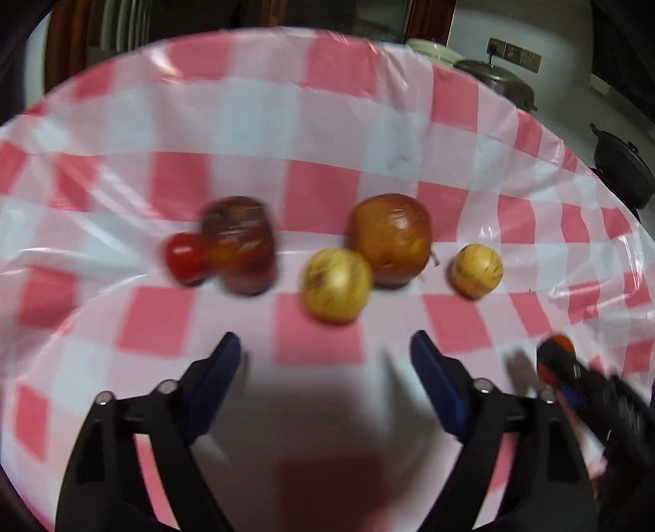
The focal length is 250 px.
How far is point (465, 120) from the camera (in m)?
0.17
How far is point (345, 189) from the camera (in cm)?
19.0
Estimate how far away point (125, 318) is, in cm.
13.8
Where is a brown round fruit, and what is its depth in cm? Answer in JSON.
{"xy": [237, 239], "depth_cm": 13.3}
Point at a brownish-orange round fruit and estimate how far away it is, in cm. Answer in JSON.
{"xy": [389, 229], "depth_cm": 15.9}
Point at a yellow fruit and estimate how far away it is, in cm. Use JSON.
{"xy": [337, 278], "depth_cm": 14.4}
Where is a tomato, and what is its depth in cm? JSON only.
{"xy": [183, 250], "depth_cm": 15.2}
